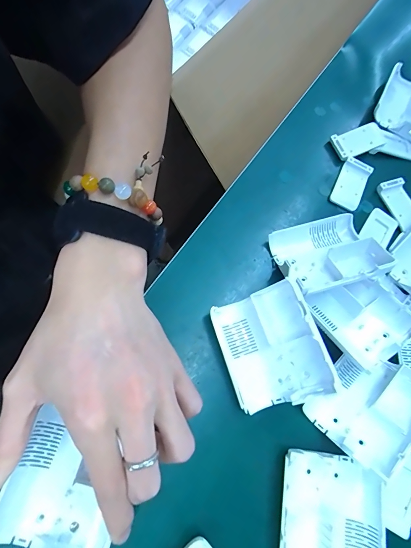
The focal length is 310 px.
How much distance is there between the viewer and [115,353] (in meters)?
0.18

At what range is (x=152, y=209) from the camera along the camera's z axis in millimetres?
215

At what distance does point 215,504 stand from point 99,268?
0.18 metres

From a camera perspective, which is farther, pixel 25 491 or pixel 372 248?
pixel 372 248

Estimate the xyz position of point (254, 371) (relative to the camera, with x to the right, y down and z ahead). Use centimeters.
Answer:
(3.6, 7.3, 23.4)

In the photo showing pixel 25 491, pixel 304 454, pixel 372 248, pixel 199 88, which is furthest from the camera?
pixel 199 88

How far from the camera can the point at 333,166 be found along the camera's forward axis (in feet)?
1.08

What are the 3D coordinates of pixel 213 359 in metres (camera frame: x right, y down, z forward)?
(0.006, 0.067, 0.246)

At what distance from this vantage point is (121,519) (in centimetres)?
17.5

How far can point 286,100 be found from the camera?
1.149 feet

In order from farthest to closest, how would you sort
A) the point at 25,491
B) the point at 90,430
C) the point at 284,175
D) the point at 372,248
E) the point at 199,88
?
the point at 199,88 > the point at 284,175 > the point at 372,248 > the point at 25,491 > the point at 90,430

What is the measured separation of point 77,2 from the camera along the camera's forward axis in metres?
0.19

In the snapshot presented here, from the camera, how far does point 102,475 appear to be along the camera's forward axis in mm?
165

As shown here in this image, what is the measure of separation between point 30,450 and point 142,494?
8.2 cm

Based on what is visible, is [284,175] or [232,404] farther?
[284,175]

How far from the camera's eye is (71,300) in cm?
18.4

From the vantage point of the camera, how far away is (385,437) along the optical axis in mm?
227

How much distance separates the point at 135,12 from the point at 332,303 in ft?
0.85

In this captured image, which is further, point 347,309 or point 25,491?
point 347,309

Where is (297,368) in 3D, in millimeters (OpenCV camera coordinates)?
(65, 67, 221)

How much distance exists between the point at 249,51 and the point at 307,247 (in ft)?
0.89

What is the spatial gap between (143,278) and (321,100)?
0.29 meters

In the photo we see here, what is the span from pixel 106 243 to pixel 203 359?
0.12m
